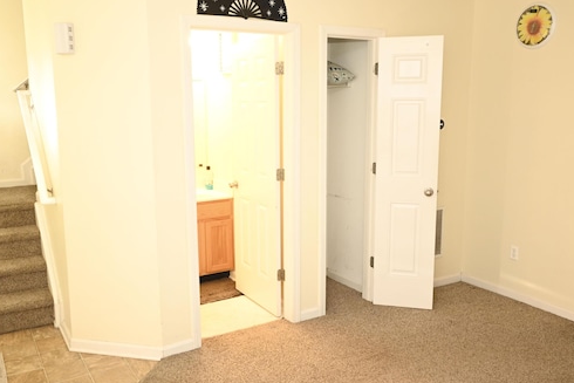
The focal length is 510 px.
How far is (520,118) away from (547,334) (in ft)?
5.51

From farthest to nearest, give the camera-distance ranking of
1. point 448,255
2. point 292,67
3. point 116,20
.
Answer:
1. point 448,255
2. point 292,67
3. point 116,20

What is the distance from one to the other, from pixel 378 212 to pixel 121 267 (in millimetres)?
2023

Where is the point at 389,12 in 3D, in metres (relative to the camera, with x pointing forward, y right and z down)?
(3.97, 0.79, -1.39)

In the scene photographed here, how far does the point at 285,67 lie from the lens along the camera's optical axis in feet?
11.8

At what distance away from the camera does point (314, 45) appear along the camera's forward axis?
12.0ft

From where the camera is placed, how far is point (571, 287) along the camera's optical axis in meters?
3.93

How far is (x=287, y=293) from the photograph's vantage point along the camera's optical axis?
3.86 meters

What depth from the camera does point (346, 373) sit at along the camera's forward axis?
3131mm

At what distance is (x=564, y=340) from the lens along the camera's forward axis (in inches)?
141

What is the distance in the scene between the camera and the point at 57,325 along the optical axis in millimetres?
3759

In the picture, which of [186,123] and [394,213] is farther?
[394,213]

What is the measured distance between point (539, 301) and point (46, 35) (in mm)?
4129

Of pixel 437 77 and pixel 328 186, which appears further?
pixel 328 186

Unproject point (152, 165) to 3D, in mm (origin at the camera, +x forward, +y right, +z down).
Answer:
(3122, -834, -160)

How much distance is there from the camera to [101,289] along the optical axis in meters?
3.30

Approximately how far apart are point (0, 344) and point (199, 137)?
8.38 ft

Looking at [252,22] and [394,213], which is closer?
[252,22]

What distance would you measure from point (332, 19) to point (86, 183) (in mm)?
2064

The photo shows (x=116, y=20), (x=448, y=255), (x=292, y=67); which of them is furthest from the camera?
(x=448, y=255)

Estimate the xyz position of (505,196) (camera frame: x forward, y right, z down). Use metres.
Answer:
(4.35, 1.84, 0.04)

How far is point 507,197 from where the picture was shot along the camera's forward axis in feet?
14.2

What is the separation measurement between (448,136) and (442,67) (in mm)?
759
